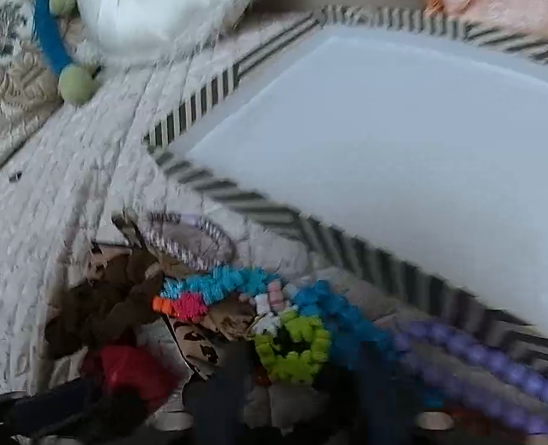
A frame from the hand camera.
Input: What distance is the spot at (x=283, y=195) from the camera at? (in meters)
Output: 0.212 meters
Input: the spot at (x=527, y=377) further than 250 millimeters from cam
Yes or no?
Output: no
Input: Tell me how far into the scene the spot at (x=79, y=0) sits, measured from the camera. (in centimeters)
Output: 48.3 centimeters
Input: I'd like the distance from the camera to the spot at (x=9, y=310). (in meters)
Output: 0.240 meters
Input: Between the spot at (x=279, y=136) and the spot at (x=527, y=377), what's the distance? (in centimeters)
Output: 20.9 centimeters
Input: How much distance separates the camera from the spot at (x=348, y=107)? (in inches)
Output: 9.9 inches
